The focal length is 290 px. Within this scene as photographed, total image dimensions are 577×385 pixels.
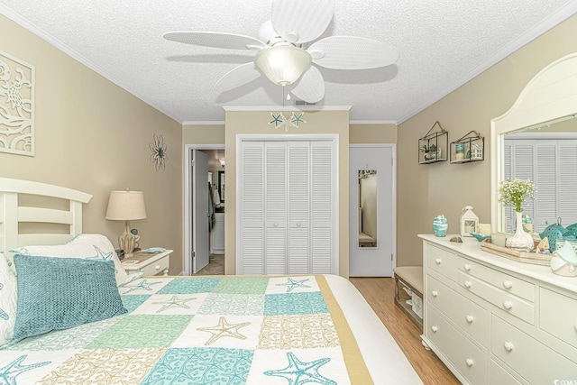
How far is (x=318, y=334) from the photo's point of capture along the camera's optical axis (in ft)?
4.17

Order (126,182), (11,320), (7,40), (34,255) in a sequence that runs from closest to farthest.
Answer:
(11,320) < (34,255) < (7,40) < (126,182)

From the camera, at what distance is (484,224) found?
2291 mm

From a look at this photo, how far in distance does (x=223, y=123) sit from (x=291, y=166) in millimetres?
1496

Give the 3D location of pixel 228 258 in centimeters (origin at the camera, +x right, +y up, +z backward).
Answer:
(-82, -90, -390)

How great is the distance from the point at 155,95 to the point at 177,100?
0.87 feet

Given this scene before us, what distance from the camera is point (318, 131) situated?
381cm

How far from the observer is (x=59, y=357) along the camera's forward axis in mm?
1086

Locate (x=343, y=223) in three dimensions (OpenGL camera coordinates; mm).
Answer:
(740, -409, -3816)

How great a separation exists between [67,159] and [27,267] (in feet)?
3.99

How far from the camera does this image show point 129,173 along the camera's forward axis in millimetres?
3129

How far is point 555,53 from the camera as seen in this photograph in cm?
182

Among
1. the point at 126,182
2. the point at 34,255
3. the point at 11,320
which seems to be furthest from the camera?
the point at 126,182

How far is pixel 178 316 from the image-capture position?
57.2 inches

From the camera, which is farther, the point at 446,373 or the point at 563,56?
the point at 446,373

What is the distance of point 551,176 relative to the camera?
1.84 meters

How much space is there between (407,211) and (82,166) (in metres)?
3.98

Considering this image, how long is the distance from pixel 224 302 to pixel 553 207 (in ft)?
7.02

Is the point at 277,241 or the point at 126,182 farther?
the point at 277,241

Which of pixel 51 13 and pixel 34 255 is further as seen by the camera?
pixel 51 13

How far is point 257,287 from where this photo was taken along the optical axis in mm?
1946

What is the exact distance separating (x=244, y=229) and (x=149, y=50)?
238 centimetres

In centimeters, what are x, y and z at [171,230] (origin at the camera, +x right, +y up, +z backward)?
(-171, -56, -419)
